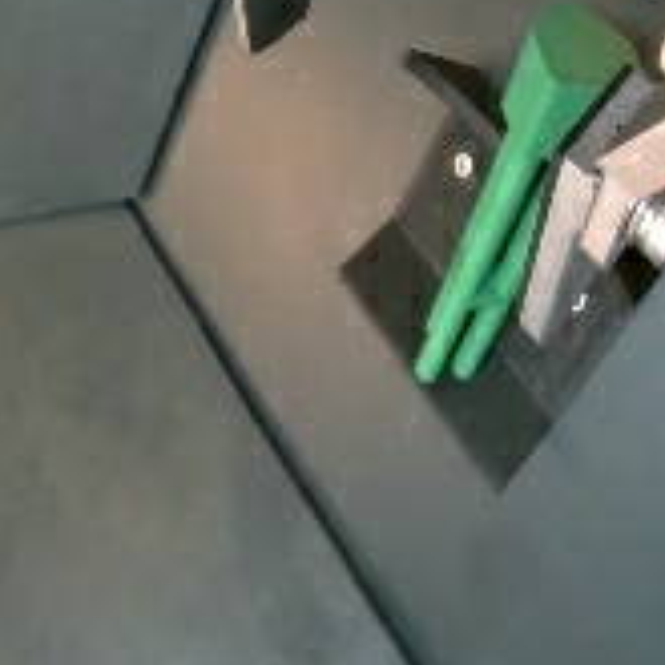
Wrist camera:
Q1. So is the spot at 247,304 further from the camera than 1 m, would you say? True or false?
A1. False.

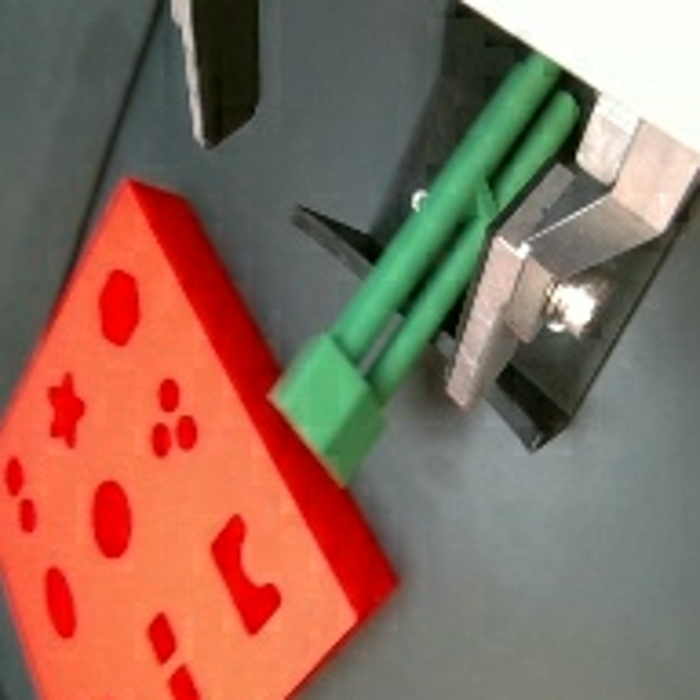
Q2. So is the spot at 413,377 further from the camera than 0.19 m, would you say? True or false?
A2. True.

